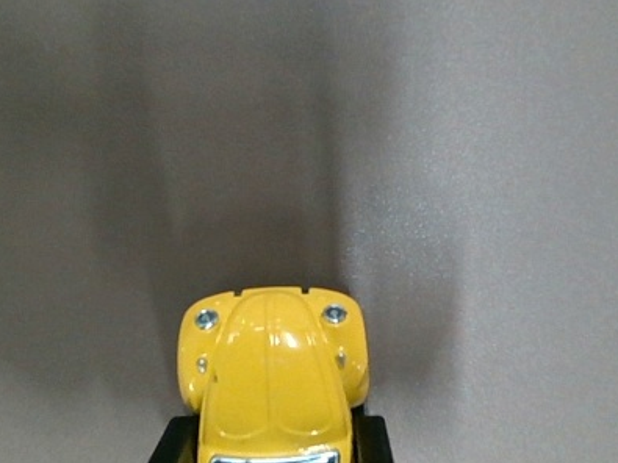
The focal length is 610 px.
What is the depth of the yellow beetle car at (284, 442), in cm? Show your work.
True size ≈ 3.3 cm
Opposite edges: (199, 442), (352, 442)
Apparent size = 352 - 199 = 153 px
Depth = focal length * true size / apparent size = 610 * 3.3 / 153 = 13.2 cm
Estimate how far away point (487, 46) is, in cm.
15.6
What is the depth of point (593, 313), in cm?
16.9
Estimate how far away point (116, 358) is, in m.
0.167
